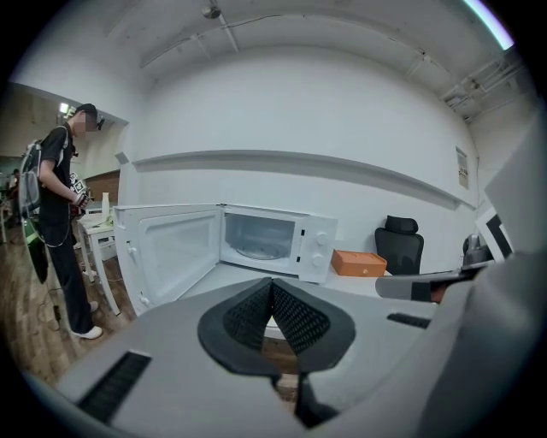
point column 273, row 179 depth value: 47.4 in
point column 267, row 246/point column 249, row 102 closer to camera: point column 267, row 246
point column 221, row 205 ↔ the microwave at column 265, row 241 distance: 14.0 in
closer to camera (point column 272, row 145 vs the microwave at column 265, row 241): the microwave at column 265, row 241
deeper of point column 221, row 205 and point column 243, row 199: point column 243, row 199
